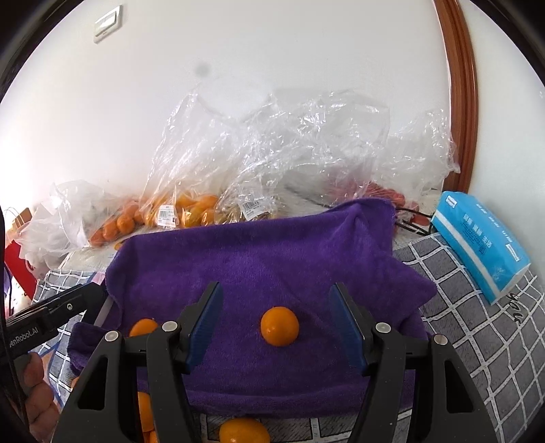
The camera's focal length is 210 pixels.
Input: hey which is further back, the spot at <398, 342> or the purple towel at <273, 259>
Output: The purple towel at <273, 259> is further away.
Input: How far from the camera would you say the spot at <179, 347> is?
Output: Roughly 6.5 cm.
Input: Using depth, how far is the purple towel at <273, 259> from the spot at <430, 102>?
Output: It comes to 47.8 cm.
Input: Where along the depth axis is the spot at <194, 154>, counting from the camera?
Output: The depth is 31.9 cm.
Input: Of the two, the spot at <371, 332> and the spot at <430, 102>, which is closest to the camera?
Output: The spot at <371, 332> is the nearer one.
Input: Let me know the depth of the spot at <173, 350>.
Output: Around 6.2 cm.
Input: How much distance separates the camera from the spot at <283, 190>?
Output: That's 28.6 cm.
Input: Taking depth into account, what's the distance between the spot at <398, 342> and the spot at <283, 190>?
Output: Somewhere around 24.8 cm.
